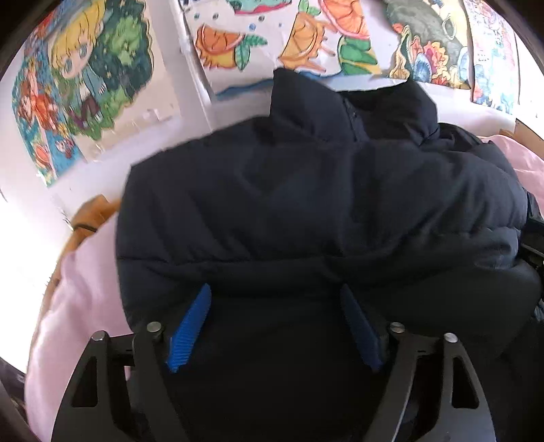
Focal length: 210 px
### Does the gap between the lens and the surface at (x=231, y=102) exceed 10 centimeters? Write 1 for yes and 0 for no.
1

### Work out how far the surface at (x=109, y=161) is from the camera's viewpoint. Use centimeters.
About 26.2 centimeters

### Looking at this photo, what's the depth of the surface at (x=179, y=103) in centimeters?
About 22.4 centimeters

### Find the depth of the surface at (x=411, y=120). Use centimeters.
About 16.2 centimeters

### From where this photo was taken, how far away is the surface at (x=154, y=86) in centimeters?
About 20.2 centimeters

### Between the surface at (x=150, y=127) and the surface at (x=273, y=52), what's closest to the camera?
The surface at (x=273, y=52)

